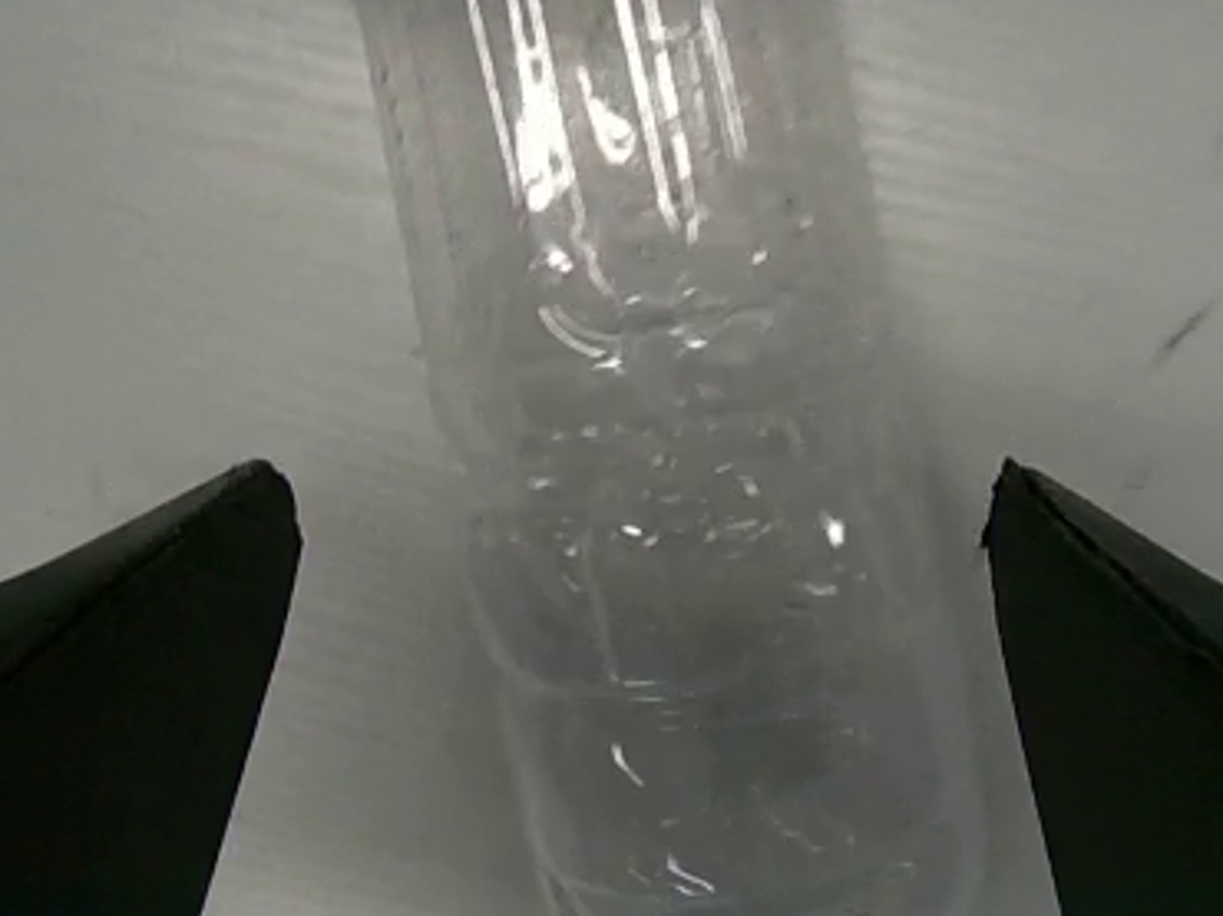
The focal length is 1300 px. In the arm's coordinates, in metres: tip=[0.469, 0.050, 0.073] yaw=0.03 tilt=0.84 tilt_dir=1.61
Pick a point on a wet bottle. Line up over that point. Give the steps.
Wet bottle: at (718, 570)
Spot straight below the gripper: (661, 436)
Offset right in the image ≈ 0.009 m
Offset up in the image ≈ -0.021 m
Image right, in the arm's axes = (cos(yaw), sin(yaw)) = (cos(0.03), sin(0.03)) = (1.000, 0.030)
Image up, in the arm's axes = (-sin(yaw), cos(yaw)) = (-0.030, 1.000)
Move = offset right × image right + offset up × image up = 0.009 × (1.000, 0.030) + (-0.021) × (-0.030, 1.000) = (0.010, -0.021) m
New position = tip + move = (0.469, 0.050) + (0.010, -0.021) = (0.479, 0.029) m
Length of the move = √(0.010² + (-0.021)²) = 0.023 m
Already lined up (within 0.02 m)? 0.023 ≥ 0.02, so no
